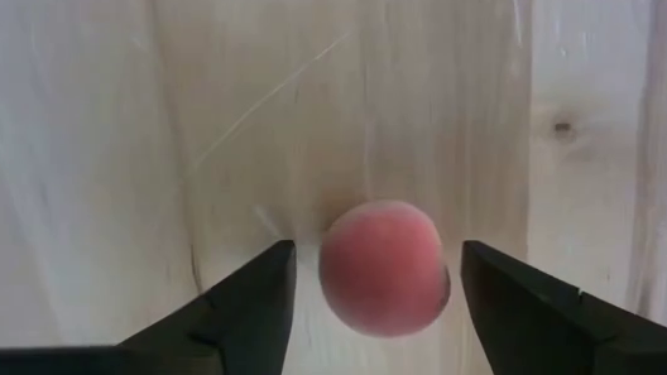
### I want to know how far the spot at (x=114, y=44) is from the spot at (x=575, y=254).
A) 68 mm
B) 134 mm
B)

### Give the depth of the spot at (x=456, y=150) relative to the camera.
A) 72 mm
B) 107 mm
B)

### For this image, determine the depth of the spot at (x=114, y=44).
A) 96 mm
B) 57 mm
A)

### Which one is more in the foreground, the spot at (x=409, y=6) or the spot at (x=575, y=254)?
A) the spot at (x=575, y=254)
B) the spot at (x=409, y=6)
B)

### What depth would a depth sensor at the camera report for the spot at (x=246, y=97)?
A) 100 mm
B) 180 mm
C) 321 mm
A)

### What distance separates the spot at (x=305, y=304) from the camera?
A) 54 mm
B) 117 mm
B)

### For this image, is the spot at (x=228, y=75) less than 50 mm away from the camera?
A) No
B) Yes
A)

